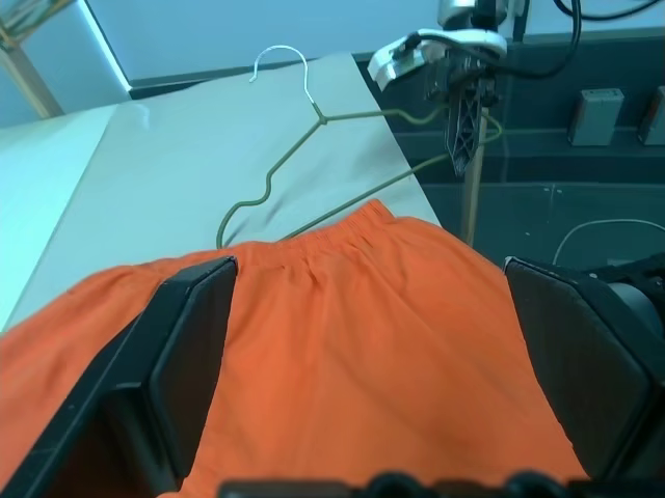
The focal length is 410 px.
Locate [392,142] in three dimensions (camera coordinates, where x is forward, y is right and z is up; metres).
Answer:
(0.470, 0.070, 0.120)

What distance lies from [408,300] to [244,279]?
13.3 cm

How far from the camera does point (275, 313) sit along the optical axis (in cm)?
30.4

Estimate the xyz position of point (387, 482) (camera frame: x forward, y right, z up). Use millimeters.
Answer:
(49, 7, -28)

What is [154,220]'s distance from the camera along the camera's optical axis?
445mm

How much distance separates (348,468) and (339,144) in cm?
35.6

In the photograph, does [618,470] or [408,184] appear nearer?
[618,470]

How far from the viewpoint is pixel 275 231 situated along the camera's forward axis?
0.40 meters

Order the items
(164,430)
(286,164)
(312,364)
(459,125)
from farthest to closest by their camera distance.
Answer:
(286,164)
(459,125)
(312,364)
(164,430)

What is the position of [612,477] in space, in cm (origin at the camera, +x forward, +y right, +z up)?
(6.7, 4.7, -3.8)

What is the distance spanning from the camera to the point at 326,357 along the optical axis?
0.899ft

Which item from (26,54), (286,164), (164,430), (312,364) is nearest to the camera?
(164,430)

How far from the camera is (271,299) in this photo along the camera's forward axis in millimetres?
315

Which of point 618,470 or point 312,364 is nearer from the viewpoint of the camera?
point 618,470

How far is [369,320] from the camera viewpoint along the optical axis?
0.954 feet

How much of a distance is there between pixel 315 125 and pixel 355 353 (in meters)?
0.34

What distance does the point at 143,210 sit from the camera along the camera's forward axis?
464mm

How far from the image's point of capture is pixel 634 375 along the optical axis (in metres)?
0.06

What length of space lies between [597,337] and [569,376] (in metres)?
0.01

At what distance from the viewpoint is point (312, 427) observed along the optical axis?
0.25 meters

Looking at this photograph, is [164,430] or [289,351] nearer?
[164,430]

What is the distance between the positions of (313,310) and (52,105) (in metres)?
0.73

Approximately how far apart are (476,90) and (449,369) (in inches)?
9.24
